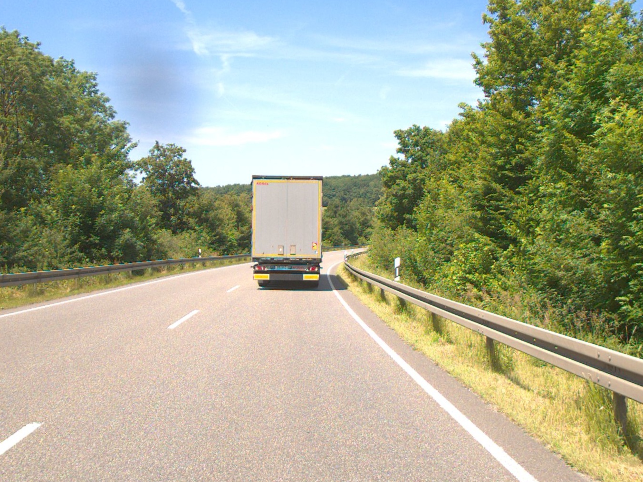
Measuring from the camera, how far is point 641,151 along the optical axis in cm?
1285

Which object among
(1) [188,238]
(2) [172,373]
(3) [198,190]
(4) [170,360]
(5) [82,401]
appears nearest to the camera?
(5) [82,401]

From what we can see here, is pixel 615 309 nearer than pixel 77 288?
Yes

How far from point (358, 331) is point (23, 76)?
1272 inches

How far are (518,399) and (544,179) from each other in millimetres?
10702

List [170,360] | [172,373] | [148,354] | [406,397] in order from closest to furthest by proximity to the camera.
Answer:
[406,397]
[172,373]
[170,360]
[148,354]

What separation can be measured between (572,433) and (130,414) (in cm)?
390

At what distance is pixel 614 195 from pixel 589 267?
115 cm

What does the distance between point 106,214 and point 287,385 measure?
1297 inches

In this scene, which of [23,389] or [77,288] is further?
[77,288]

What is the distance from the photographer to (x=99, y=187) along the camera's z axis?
39.5 metres

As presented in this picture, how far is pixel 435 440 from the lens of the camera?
6254 mm

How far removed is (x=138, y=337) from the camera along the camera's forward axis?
12.9m

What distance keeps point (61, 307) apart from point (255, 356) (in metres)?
9.62

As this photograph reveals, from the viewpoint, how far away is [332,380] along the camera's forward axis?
29.8 ft

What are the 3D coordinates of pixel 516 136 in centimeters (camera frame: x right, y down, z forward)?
(557, -286, 2215)

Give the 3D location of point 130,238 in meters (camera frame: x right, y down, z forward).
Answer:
(-9.63, -0.13, 38.42)

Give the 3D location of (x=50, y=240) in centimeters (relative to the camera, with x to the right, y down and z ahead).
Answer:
(-1242, -3, 3474)

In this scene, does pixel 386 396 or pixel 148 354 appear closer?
pixel 386 396

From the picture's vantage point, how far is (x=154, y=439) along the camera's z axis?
6.05m

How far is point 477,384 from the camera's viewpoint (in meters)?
8.59

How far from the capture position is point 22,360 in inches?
396

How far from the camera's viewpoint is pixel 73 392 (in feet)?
26.2
